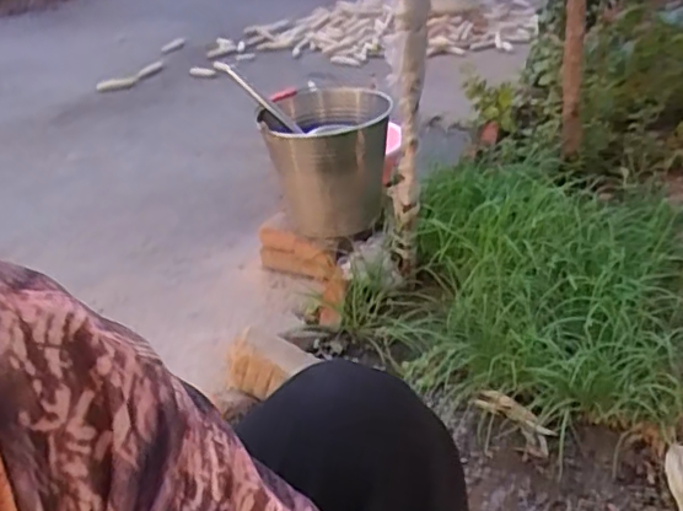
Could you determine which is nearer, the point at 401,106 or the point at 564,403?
the point at 564,403

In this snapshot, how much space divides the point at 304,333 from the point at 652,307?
0.687 meters

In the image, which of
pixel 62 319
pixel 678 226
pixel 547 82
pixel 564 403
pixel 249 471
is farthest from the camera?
pixel 547 82

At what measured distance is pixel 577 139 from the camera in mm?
1921

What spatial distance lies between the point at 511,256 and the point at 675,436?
1.495ft

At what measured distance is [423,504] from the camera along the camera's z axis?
17.40 inches

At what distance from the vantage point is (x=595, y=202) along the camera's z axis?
1.646m

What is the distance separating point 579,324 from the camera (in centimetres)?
122.4

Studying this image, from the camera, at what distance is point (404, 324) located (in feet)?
4.495

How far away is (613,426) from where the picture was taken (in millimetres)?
1161

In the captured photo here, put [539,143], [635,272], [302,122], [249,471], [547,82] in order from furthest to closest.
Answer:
1. [547,82]
2. [539,143]
3. [302,122]
4. [635,272]
5. [249,471]

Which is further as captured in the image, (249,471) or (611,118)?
(611,118)

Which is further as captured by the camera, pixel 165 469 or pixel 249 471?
pixel 249 471

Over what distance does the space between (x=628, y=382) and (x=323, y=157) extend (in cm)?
78.0

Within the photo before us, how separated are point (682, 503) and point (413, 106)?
84.4 centimetres

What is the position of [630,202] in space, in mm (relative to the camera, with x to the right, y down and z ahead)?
(703, -130, 1685)

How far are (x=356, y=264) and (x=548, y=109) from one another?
1.008 meters

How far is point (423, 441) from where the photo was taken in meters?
0.437

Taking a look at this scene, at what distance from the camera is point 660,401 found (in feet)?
3.686

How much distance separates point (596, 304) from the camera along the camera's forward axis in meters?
1.232

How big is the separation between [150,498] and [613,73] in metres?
1.957

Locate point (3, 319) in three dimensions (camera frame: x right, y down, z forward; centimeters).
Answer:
(-10.1, 1.9, 20.8)

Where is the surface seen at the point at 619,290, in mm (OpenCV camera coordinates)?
(516, 65, 1285)
